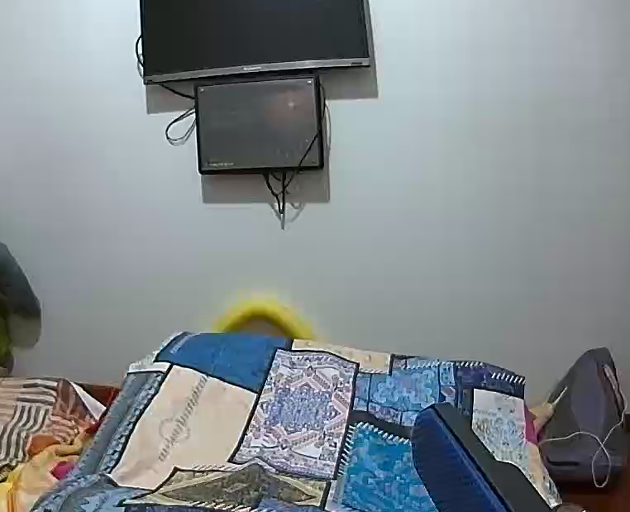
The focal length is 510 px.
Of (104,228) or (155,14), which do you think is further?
(104,228)

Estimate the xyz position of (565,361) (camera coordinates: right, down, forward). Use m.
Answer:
(0.918, 0.359, 1.649)

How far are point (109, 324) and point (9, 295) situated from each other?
1.287 ft

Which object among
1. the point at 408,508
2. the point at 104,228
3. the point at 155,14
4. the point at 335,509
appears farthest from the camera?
the point at 104,228

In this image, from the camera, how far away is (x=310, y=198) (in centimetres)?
162.4

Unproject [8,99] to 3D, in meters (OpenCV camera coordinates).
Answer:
(-1.140, -0.619, 1.632)

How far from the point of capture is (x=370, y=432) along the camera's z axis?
2.705ft

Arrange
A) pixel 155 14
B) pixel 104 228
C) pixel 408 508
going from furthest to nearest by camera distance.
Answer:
pixel 104 228 > pixel 155 14 > pixel 408 508

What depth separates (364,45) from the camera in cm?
147.4

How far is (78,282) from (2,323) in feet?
1.197

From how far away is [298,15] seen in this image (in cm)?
146.8

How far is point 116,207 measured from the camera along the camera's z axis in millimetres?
1671

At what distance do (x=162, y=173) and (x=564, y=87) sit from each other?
4.595 feet

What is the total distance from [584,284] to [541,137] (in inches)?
20.06

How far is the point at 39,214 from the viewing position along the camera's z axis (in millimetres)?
1690

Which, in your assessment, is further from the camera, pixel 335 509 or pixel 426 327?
pixel 426 327

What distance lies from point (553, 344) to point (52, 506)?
161.7 centimetres

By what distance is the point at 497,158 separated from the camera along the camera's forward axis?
1.562 metres

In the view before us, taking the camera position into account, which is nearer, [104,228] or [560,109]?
[560,109]

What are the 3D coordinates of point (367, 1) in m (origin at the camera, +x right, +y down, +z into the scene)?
(0.206, -0.813, 1.508)

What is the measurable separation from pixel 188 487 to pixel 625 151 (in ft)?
5.538

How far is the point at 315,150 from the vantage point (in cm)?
152.4

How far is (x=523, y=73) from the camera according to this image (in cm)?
151.1
